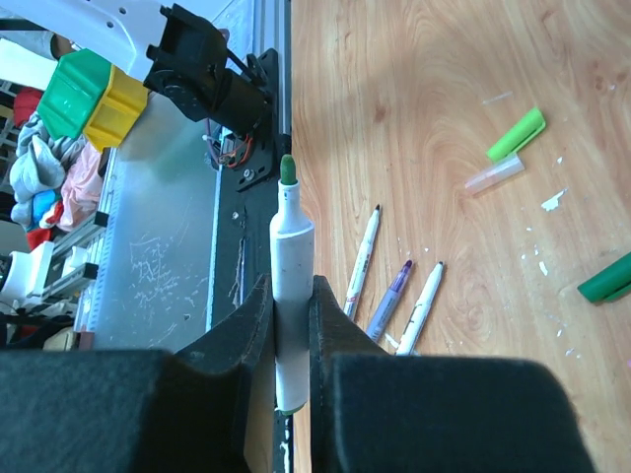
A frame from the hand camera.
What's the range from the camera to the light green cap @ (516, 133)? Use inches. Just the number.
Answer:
10.0
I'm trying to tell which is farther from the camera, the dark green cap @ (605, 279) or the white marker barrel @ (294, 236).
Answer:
dark green cap
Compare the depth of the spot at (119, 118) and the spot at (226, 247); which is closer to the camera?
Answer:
spot at (226, 247)
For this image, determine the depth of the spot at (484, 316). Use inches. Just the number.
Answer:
9.6
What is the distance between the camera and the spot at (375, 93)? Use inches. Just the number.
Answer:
14.5
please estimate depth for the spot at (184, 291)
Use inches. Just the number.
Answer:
19.4
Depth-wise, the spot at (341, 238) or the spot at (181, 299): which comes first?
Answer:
spot at (341, 238)
